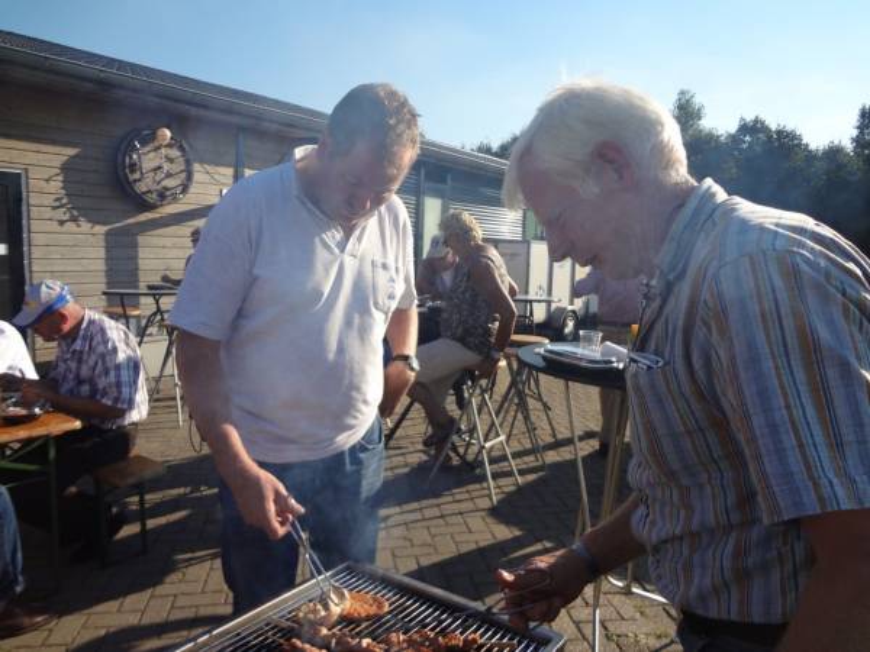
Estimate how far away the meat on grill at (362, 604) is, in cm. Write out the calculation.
Edges: (344, 605), (389, 609)
Actual span ≈ 13.5 cm
Span in pixels = √((389 - 344)² + (609 - 605)²) = 45 px
Focal length ≈ 590 px
Distance = focal length × actual span / span in pixels = 590 × 13.5 / 45 = 177.0 cm
